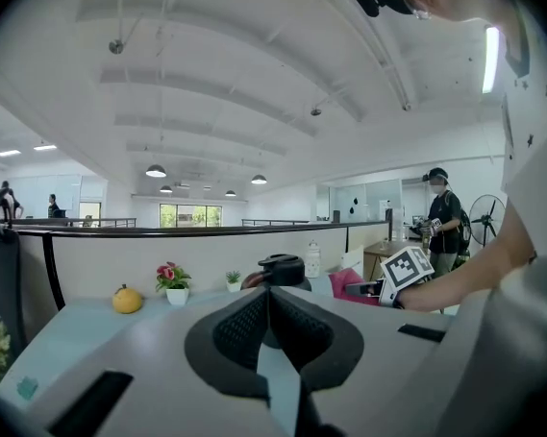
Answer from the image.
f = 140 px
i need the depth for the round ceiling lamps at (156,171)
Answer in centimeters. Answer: approx. 273.7 centimeters
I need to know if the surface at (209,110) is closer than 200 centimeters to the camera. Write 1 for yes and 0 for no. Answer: 0
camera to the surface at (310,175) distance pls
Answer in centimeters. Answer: approx. 450.5 centimeters
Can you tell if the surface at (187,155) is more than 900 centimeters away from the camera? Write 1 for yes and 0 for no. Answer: 0
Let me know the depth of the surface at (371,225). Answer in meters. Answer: approx. 1.663 meters
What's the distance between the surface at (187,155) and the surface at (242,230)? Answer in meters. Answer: approx. 5.117 meters
